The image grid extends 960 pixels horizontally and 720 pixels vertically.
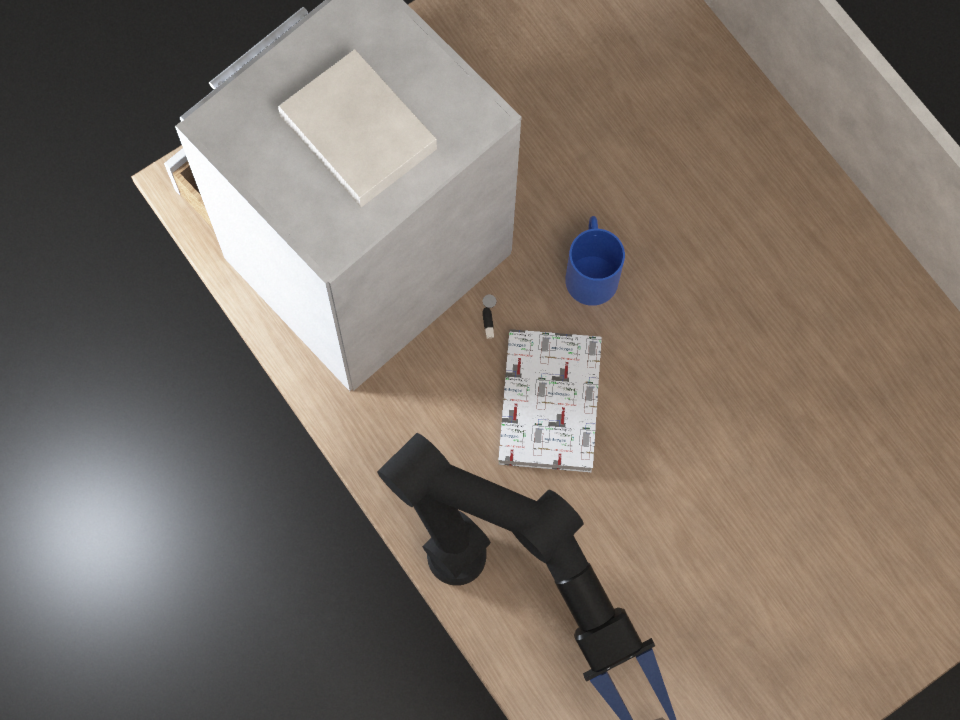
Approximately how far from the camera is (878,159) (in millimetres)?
2633

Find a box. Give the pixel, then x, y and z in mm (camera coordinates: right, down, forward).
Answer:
(357, 128), at (-154, -290, 2212)

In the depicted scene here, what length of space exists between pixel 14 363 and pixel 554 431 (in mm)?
1195

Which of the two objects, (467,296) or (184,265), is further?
(184,265)

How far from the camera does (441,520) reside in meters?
2.363

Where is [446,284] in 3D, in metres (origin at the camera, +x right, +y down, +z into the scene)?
(-0.049, -0.110, 2.580)

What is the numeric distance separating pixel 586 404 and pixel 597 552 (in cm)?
21.9

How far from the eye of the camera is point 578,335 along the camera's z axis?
2.648 m

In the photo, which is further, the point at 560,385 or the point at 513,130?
the point at 560,385

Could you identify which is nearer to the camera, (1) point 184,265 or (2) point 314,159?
(2) point 314,159

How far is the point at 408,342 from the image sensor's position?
8.759 ft

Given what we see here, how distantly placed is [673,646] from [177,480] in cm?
109.1

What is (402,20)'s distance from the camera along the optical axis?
90.27 inches

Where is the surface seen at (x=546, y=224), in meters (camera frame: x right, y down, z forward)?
(0.103, -0.210, 2.731)

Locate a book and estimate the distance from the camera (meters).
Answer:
(550, 401), 2.617 meters

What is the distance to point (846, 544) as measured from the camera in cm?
258.8

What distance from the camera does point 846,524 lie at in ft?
8.519

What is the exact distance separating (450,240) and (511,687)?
646 mm

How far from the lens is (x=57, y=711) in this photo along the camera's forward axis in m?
3.099
